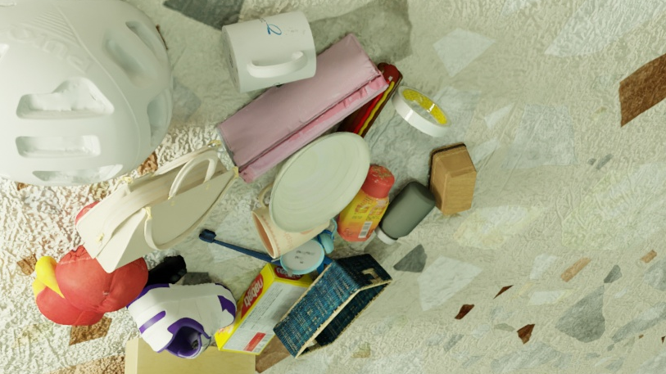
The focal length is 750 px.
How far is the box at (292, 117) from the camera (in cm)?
101.0
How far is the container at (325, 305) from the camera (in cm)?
132.8
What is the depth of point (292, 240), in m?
1.123
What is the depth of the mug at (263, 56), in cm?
91.8
